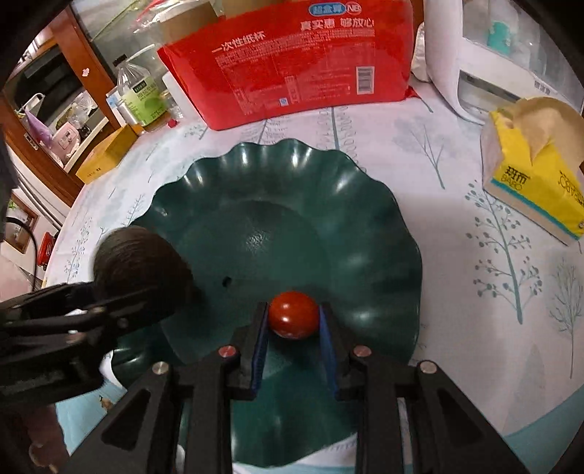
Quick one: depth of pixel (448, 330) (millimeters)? roughly 107 mm
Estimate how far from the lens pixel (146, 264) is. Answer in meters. roughly 0.100 m
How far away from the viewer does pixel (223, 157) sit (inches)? roughly 7.3 in
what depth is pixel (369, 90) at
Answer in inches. roughly 8.1 in
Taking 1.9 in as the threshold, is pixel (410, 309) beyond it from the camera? yes
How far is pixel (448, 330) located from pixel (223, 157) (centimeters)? roughly 22.4 cm
